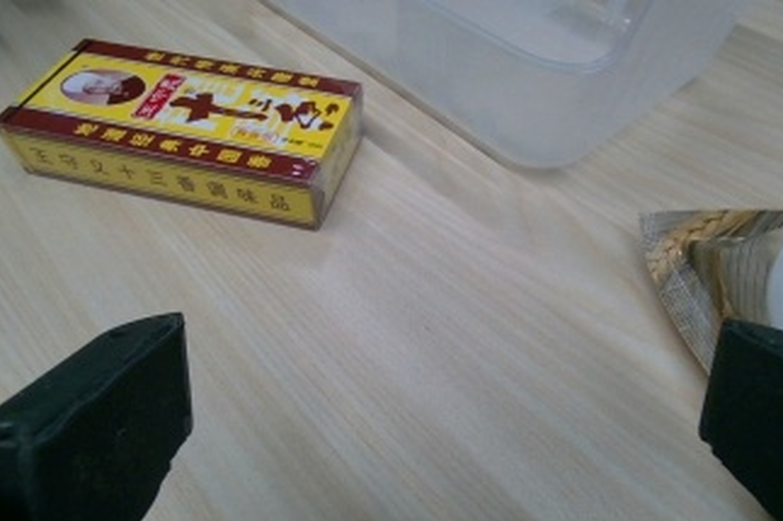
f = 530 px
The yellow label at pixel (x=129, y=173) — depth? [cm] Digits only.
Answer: 18.7
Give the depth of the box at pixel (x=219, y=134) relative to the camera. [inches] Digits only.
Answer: 7.2
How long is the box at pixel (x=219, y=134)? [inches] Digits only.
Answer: 4.8
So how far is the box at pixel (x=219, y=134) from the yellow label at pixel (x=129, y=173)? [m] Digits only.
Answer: 0.036
